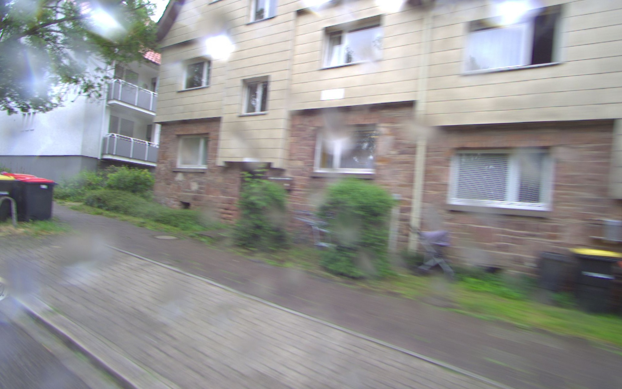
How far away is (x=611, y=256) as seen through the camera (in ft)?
16.8

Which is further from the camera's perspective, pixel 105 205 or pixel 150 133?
pixel 150 133

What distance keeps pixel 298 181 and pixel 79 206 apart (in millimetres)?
8790

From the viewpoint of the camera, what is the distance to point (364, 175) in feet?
26.1

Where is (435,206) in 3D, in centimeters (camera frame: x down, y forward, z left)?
(8, 712, -274)

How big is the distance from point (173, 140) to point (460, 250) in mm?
10328

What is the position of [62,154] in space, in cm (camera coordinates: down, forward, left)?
(-240, 1636, 1283)

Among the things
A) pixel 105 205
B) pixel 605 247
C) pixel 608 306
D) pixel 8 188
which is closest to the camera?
pixel 608 306

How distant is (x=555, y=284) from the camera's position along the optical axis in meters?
5.58

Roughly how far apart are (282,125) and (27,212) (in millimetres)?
6431

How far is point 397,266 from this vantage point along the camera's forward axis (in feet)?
23.6

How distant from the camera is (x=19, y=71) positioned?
791 cm

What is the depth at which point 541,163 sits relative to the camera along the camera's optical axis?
21.8ft

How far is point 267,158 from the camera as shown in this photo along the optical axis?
921cm

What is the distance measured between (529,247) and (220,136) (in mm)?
8765

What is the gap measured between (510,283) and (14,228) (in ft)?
33.1

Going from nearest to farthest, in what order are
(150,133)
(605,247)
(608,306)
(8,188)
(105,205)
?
(608,306) < (605,247) < (8,188) < (105,205) < (150,133)

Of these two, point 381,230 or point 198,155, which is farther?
point 198,155

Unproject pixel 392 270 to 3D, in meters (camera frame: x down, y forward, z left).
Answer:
(1.37, 6.75, -1.68)

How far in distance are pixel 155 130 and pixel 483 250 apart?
18011 millimetres

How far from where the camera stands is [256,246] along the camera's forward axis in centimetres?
738

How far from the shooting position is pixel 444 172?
708 cm
